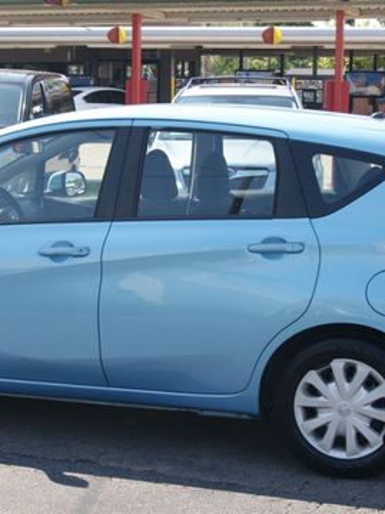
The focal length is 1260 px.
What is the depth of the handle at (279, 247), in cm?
514.3
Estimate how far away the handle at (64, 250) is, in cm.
545.2
